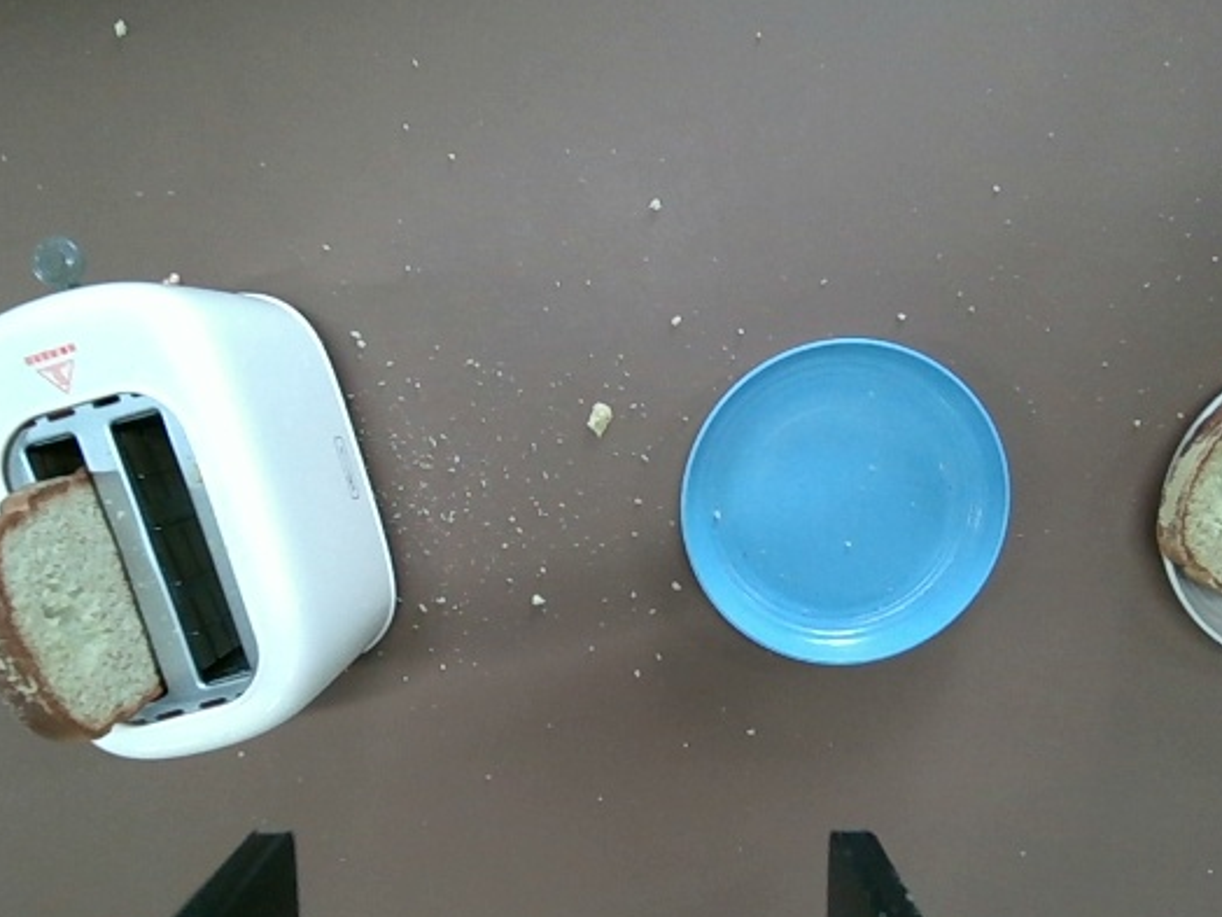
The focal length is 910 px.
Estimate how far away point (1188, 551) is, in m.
0.53
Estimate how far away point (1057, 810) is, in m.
0.59
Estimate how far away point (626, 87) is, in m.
0.53
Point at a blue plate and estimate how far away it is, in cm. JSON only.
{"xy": [845, 500], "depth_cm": 55.9}
